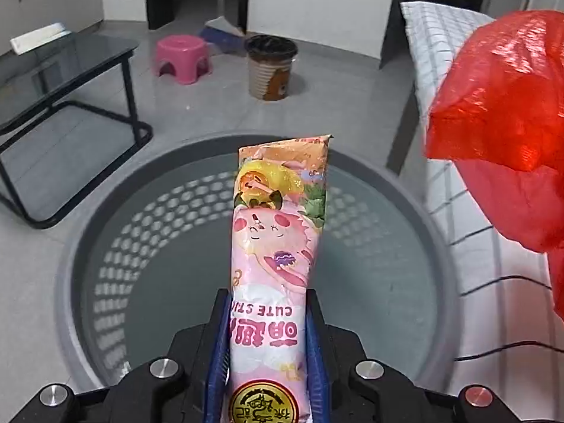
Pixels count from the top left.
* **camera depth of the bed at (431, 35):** 534 millimetres
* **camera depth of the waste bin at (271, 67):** 1599 millimetres
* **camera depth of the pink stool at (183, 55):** 1728 millimetres
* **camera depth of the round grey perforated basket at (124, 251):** 273 millimetres
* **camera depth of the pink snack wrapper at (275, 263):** 116 millimetres
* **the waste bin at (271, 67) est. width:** 207 millimetres
